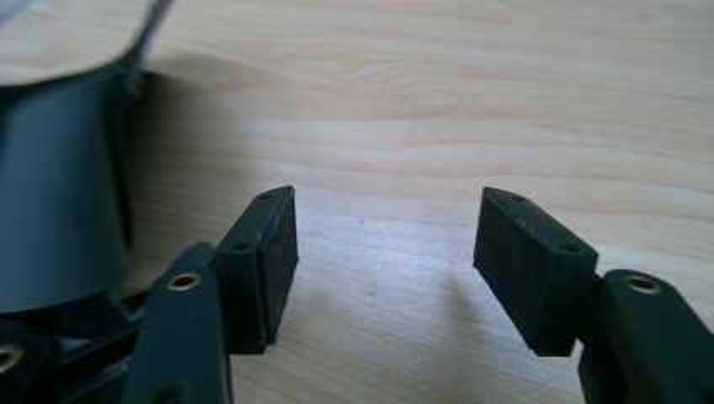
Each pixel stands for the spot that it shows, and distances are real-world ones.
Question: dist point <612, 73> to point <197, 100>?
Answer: About 197 mm.

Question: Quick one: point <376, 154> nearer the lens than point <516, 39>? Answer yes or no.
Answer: Yes

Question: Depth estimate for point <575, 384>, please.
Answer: 107 mm, roughly.

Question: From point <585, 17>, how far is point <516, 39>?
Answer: 43 mm

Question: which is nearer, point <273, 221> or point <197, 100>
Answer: Point <273, 221>, it seems.

